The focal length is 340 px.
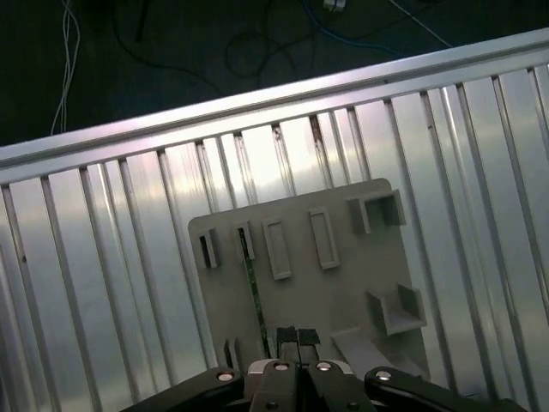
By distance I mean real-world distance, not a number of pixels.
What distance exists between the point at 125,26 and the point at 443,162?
1.19 metres

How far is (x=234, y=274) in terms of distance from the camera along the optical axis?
335 millimetres

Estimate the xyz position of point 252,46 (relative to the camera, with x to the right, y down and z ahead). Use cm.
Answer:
(-7.0, -56.0, 115.4)

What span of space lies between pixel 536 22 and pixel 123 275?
5.163 ft

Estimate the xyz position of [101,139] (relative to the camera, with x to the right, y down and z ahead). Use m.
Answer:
(-0.172, -0.072, 0.339)

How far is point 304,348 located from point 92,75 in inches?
50.68

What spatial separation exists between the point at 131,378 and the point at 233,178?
22.6 centimetres

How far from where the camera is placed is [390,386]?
110mm

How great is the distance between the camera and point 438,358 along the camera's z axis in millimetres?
348

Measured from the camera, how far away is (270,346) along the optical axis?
316mm

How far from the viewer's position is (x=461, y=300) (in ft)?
1.15

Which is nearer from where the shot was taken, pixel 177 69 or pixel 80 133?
pixel 80 133

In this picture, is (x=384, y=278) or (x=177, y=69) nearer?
(x=384, y=278)

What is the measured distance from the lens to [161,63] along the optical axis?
45.07 inches

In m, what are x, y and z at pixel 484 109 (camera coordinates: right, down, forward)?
(0.221, -0.106, 0.353)

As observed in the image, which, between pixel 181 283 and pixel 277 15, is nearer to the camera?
pixel 181 283

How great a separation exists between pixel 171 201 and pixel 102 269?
97 millimetres

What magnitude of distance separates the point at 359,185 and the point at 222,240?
14.7 cm

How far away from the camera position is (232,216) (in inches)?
13.21

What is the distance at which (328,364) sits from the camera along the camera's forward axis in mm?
123

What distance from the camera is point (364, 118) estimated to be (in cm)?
35.0
